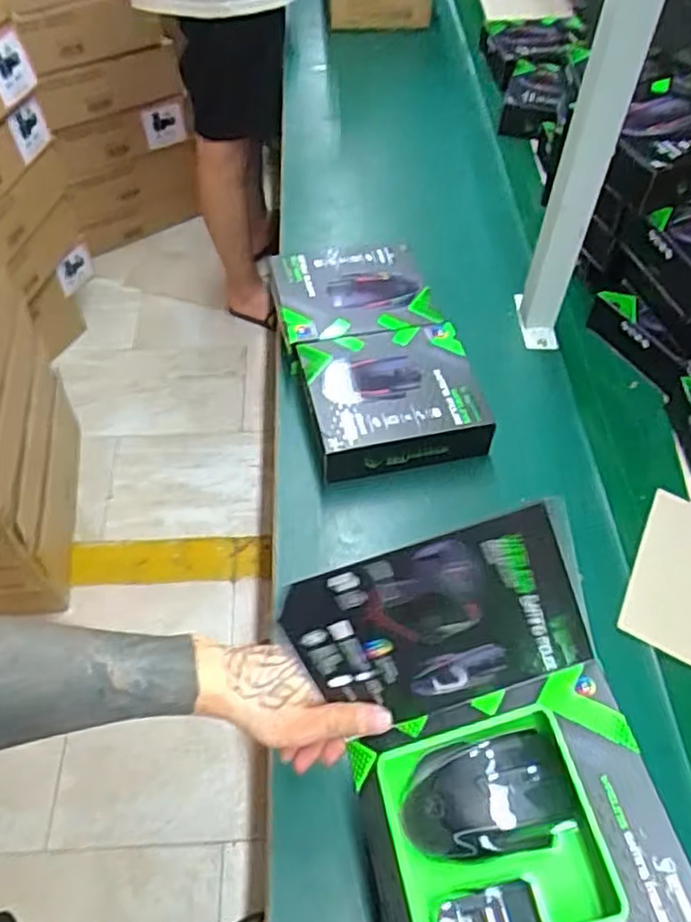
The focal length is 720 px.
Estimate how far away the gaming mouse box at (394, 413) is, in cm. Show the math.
Edge pixels: (307, 418), (478, 387)
Actual span ≈ 19.3 cm
Span in pixels = √((478 - 307)² + (418 - 387)²) = 174 px
Depth = focal length · actual span / span in pixels = 720 · 19.3 / 174 = 79.9 cm
